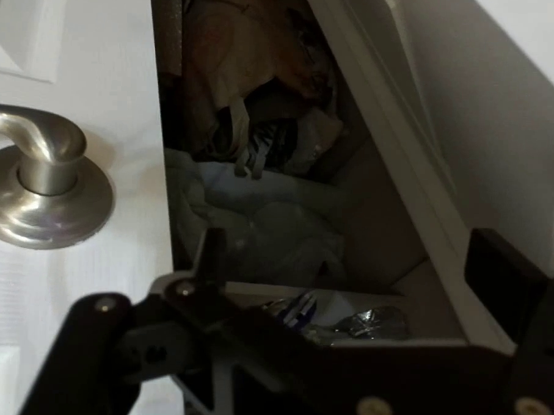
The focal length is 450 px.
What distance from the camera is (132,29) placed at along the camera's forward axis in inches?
14.76

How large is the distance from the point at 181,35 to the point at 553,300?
93.9 centimetres

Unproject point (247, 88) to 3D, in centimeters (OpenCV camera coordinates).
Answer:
(-5.6, -22.4, 84.0)

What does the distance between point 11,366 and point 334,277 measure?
0.91m

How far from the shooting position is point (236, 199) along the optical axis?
986 millimetres

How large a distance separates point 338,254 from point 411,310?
242 mm

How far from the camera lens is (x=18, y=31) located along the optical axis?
303mm

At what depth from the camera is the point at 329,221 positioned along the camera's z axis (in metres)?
1.11

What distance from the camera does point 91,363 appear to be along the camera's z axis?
87 millimetres

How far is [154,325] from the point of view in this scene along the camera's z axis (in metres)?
0.11

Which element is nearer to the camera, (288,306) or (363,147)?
(288,306)

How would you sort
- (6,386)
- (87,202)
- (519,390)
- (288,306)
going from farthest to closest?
(288,306), (87,202), (6,386), (519,390)

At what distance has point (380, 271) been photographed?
3.164 feet

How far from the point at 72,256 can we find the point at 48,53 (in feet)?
0.54

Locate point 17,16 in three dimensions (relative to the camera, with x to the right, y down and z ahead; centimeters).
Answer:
(-18.3, -13.5, 31.1)

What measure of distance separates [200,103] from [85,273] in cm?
71.7

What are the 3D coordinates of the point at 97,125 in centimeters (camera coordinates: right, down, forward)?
(-11.6, -5.3, 28.5)

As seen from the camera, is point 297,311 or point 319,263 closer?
point 297,311

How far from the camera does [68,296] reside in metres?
0.21

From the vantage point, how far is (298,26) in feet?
3.31

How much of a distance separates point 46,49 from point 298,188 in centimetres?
76.3

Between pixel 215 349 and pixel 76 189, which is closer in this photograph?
pixel 215 349

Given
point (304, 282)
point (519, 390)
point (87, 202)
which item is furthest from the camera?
point (304, 282)
